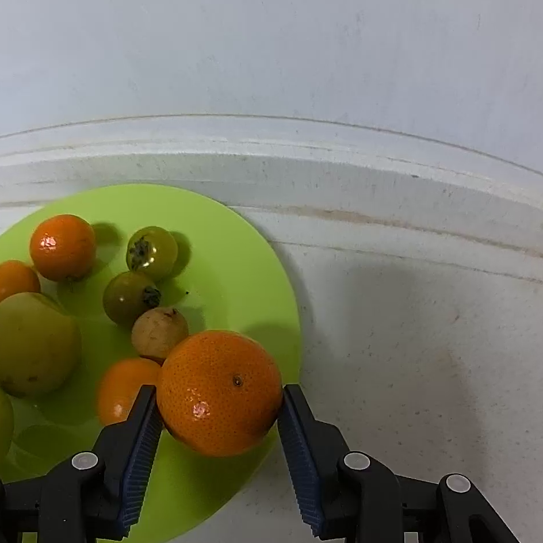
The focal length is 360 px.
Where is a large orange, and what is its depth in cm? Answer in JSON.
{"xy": [219, 384], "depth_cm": 10.2}
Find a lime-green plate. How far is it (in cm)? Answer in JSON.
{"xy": [232, 283], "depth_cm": 18.4}
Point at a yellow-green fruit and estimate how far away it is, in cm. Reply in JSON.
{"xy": [30, 337], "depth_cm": 13.7}
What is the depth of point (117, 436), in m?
0.09
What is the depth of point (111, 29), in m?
0.15
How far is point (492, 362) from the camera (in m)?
0.16
